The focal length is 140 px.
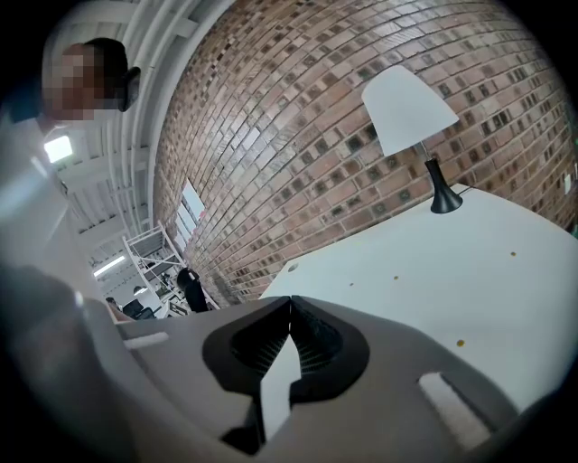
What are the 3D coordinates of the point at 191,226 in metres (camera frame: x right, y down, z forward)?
(-0.944, -0.031, 1.161)

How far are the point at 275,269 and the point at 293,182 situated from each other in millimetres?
537

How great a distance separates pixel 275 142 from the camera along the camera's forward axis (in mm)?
512

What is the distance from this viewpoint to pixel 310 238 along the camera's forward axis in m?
0.625

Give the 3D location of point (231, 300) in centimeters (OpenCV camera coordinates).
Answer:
(-68.4, 84.4, 144.4)

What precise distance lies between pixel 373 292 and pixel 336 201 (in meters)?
0.363

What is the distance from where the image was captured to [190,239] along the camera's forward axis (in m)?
1.300

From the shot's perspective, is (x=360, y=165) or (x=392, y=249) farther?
(x=360, y=165)

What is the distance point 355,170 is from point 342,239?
277 mm

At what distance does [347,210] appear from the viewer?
499mm

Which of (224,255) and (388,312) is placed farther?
(224,255)

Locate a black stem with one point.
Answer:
[440, 191]

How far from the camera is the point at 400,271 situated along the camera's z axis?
221mm

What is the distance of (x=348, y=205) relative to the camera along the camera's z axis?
49.1 cm

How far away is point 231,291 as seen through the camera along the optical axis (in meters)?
1.312

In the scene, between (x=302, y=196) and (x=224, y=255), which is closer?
(x=302, y=196)

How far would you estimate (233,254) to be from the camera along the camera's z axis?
0.985m

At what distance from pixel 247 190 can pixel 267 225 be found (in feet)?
0.706
